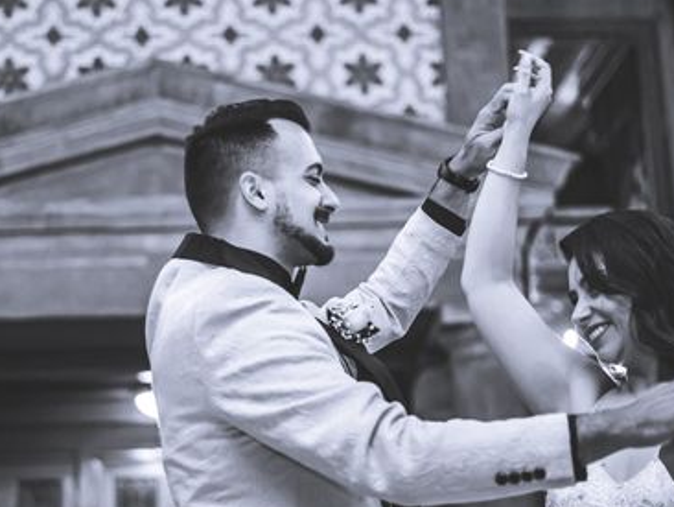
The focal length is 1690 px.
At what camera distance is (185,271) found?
10.8ft

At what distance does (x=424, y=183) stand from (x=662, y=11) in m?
3.08

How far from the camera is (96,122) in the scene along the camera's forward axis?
9.37 m

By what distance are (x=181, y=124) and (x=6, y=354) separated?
2114 millimetres

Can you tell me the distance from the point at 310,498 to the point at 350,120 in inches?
263

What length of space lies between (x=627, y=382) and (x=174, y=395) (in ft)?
3.19

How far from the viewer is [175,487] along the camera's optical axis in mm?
3155

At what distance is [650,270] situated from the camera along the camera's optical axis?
3.39 m

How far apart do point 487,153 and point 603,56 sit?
983cm

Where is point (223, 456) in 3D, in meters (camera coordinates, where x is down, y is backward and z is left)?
(0.37, -3.06, 0.21)

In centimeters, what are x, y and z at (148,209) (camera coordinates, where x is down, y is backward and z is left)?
(-24, -928, 104)

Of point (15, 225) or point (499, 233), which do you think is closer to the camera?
point (499, 233)

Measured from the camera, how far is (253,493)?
301cm

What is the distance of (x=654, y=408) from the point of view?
2.60m

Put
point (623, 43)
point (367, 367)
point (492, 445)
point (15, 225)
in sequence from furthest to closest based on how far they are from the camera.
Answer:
1. point (623, 43)
2. point (15, 225)
3. point (367, 367)
4. point (492, 445)

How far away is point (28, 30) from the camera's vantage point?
34.5ft

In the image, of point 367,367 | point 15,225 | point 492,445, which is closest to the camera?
point 492,445

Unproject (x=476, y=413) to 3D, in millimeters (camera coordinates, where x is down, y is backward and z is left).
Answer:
(881, -9300, -764)

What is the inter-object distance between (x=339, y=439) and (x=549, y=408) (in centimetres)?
87

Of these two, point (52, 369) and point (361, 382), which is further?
point (52, 369)

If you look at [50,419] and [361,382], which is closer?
[361,382]

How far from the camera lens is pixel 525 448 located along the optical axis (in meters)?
2.70

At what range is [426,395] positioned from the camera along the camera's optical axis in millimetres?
9799
